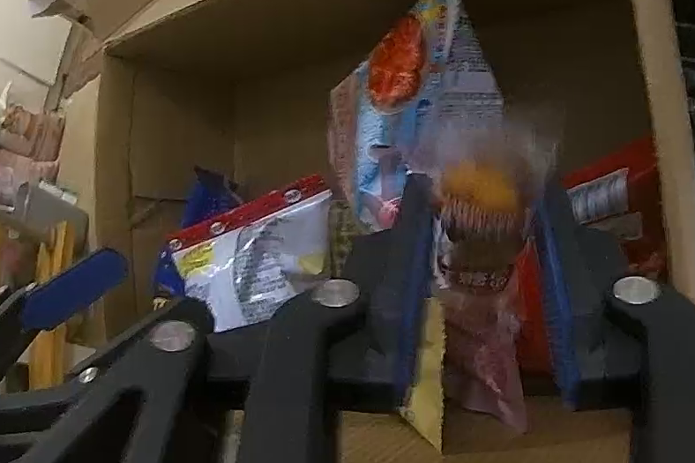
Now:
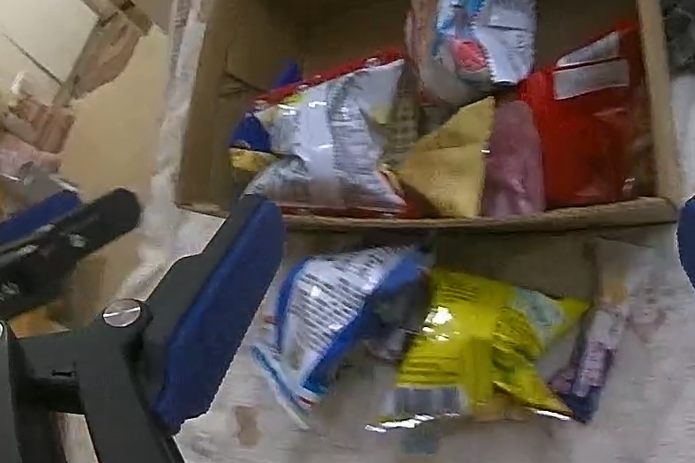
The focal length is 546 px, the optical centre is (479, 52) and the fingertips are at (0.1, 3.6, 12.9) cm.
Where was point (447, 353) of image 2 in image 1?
out of view
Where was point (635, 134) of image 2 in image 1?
[654, 271]
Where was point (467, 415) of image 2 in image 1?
out of view
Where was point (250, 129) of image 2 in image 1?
[170, 274]
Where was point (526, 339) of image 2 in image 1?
out of view
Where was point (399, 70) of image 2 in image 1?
[326, 205]
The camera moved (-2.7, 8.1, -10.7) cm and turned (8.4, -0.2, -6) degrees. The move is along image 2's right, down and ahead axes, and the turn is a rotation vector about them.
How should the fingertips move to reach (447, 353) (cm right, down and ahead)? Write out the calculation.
In image 1: out of view, so can't triangulate
Depth ≈ 20.1 cm
Right of the camera ≈ -1.3 cm
Down from the camera ≈ 12.5 cm
From the fingertips = (right, down, depth) - fingertips = (-1.3, 12.5, 20.1) - (0.1, 3.6, 12.9) = (-1.4, 8.9, 7.2) cm
Would the fingertips close on that exact spot? no
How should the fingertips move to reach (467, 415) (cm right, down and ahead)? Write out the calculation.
In image 1: out of view, so can't triangulate
Depth ≈ 19.6 cm
Right of the camera ≈ -0.5 cm
Down from the camera ≈ 15.6 cm
From the fingertips = (right, down, depth) - fingertips = (-0.5, 15.6, 19.6) - (0.1, 3.6, 12.9) = (-0.6, 12.0, 6.7) cm
Would the fingertips close on that exact spot? no
